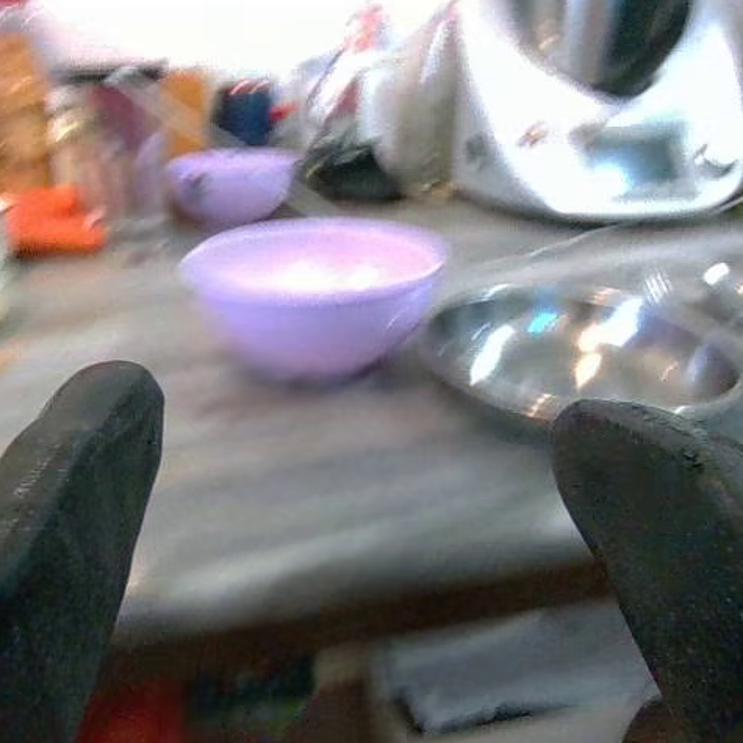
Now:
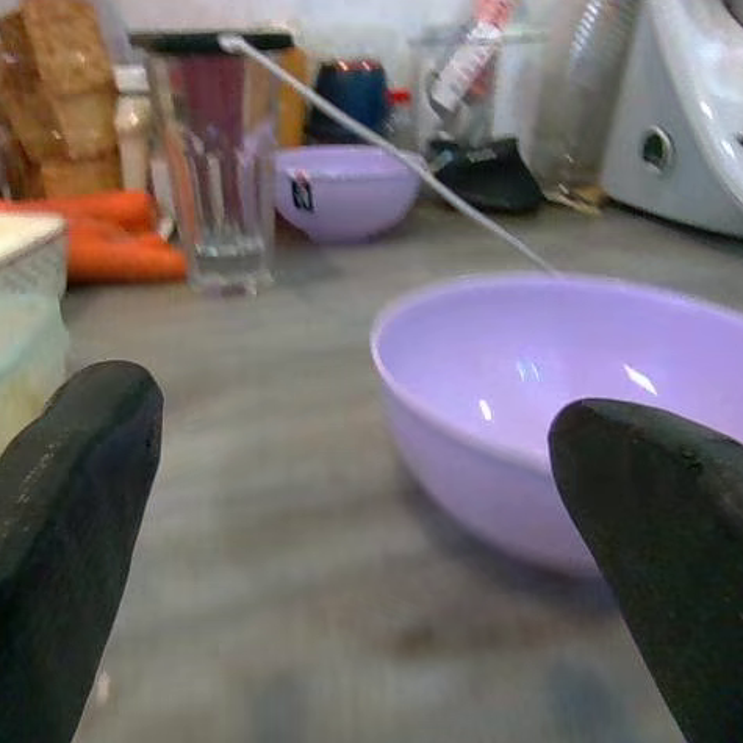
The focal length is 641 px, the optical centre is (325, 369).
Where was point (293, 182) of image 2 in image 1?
[187, 178]
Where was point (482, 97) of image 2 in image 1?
[349, 112]
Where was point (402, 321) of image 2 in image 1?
[218, 246]
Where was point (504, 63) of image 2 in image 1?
[368, 85]
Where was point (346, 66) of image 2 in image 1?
[237, 88]
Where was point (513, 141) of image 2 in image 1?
[370, 146]
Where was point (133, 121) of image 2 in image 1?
[60, 133]
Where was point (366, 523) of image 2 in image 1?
[195, 368]
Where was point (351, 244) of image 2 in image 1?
[238, 228]
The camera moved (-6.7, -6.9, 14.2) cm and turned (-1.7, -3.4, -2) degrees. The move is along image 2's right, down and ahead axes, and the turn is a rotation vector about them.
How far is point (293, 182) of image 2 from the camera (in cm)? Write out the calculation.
In image 1: (187, 178)
Lens distortion: small
Corrected for the turn = (187, 178) rotated by (1.7, 3.4, 2) degrees = (232, 155)
Shift in x = 232 - 293 = -61 px
Pixels from centre = 232 - 325 = -93 px
Depth = (focal length * move right - pixels from centre * move ahead) / shift = (641 * (-6.7) - (-93) * 14.2) / (-61) = (-4294.7 - (-1320.6)) / (-61) = -2974.1 / (-61) = 48.8 cm
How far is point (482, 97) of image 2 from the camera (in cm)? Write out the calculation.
In image 1: (349, 112)
Lens distortion: small
Corrected for the turn = (349, 112) rotated by (1.7, 3.4, 2) degrees = (397, 90)
Shift in x = 397 - 482 = -85 px
Pixels from centre = 397 - 325 = 72 px
Depth = (focal length * move right - pixels from centre * move ahead) / shift = (641 * (-6.7) - 72 * 14.2) / (-85) = (-4294.7 - 1022.4) / (-85) = -5317.1 / (-85) = 62.6 cm
